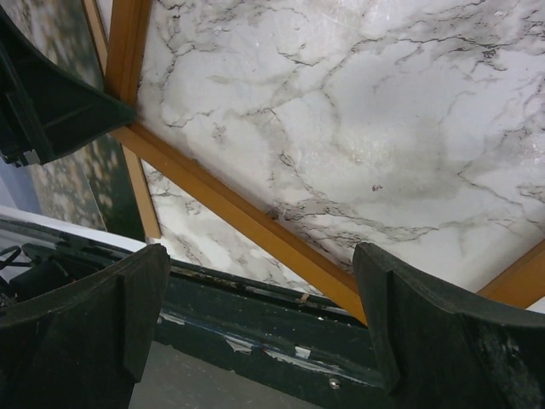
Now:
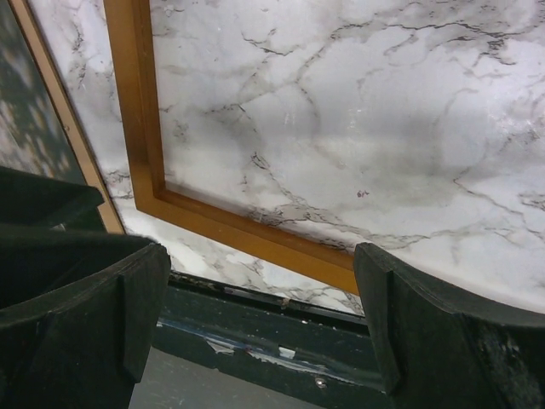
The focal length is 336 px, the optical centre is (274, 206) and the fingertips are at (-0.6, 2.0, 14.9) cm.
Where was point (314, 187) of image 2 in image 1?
[334, 182]
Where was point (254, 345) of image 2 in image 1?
[271, 344]
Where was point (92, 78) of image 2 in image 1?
[146, 88]
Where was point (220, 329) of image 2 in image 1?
[239, 328]
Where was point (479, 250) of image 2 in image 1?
[484, 240]
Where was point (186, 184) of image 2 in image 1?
[221, 180]
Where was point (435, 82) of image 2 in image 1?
[439, 86]
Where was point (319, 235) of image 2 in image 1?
[337, 228]
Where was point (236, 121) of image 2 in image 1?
[267, 123]
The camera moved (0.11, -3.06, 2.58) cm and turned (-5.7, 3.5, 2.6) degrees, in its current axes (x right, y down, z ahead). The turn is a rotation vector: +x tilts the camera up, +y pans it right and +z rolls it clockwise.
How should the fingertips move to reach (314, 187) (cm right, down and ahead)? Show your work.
In image 1: (334, 182)
Lens distortion: small
With the camera's turn undone = (334, 182) rotated by (5.7, -3.5, -2.6) degrees = (312, 146)
Shift in y = 146 - 187 = -41 px
Pixels from centre = 146 - 206 = -60 px
Depth = (focal length * move down - pixels from centre * move ahead) / shift = (336 * (-3.06) - (-60) * 2.58) / (-41) = (-1028.16 - (-154.8)) / (-41) = -873.36 / (-41) = 21.3 cm
Right of the camera = (x - centre x) * depth / focal length = (314 - 274) * 21.3 / 336 = 2.5 cm
Down from the camera = (y - centre y) * depth / focal length = (187 - 206) * 21.3 / 336 = -1.2 cm
From the fingertips = (right, down, depth) - fingertips = (2.5, -1.2, 21.3) - (-0.6, 2.0, 14.9) = (3.1, -3.2, 6.4) cm
Between the fingers? no
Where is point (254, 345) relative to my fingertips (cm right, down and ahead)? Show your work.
In image 1: (271, 344)
Lens distortion: small
With the camera's turn undone = (271, 344) rotated by (5.7, -3.5, -2.6) degrees = (256, 307)
Shift in y = 307 - 345 = -38 px
Pixels from centre = 307 - 206 = 101 px
Depth = (focal length * move down - pixels from centre * move ahead) / shift = (336 * (-3.06) - 101 * 2.58) / (-38) = (-1028.16 - 260.58) / (-38) = -1288.74 / (-38) = 33.9 cm
Right of the camera = (x - centre x) * depth / focal length = (254 - 274) * 33.9 / 336 = -2.0 cm
Down from the camera = (y - centre y) * depth / focal length = (345 - 206) * 33.9 / 336 = 14.0 cm
From the fingertips = (right, down, depth) - fingertips = (-2.0, 14.0, 33.9) - (-0.6, 2.0, 14.9) = (-1.4, 12.0, 19.0) cm
Between the fingers? no
